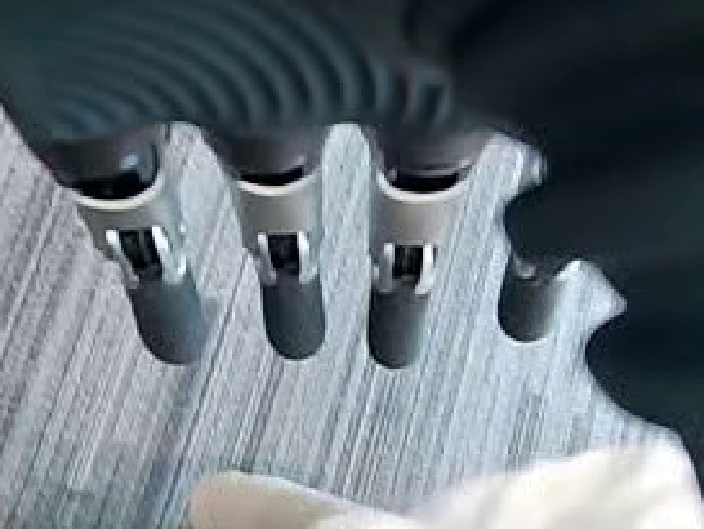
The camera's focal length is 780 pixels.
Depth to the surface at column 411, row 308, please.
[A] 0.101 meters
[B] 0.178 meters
[B]
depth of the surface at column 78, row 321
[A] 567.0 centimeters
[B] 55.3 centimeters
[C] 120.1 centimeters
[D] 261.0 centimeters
[B]
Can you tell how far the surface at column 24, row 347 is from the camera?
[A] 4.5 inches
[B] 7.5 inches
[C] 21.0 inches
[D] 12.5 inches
[C]
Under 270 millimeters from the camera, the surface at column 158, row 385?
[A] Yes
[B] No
[B]
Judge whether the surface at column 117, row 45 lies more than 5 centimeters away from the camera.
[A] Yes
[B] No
[A]
